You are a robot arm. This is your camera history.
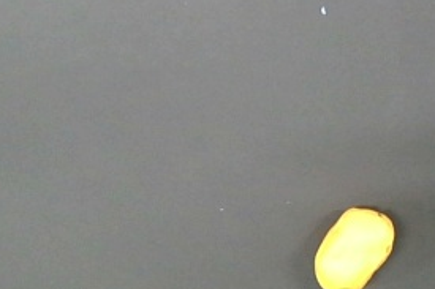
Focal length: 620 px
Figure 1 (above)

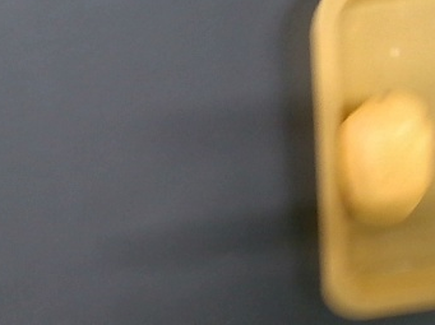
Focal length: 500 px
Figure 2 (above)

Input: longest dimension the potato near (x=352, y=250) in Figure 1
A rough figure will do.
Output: ~0.09 m
